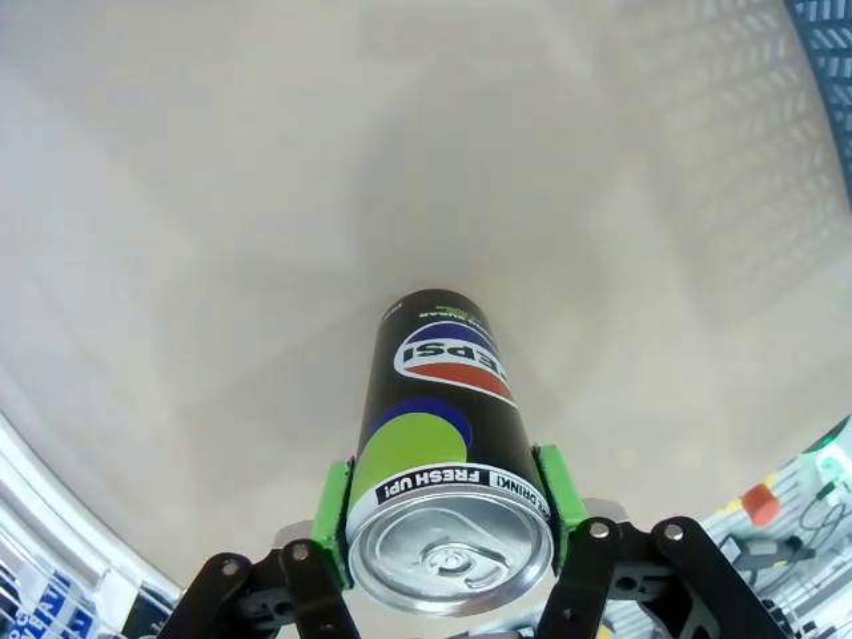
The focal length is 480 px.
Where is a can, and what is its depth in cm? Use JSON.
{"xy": [447, 531], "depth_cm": 10.9}
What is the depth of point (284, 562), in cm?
9.8
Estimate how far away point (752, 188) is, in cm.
22.1
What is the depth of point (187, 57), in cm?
18.2
